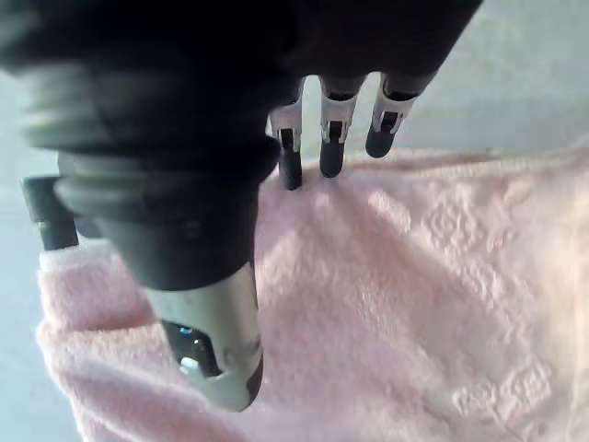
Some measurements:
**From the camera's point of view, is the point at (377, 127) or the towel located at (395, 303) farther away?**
the towel located at (395, 303)

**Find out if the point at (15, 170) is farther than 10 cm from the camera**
yep

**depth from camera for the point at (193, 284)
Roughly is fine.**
6 cm

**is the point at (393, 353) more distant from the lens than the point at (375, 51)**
yep

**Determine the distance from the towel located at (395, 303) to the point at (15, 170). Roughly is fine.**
29 cm

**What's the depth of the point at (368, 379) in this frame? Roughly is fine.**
19 cm

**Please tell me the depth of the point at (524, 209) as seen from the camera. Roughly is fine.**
19 cm

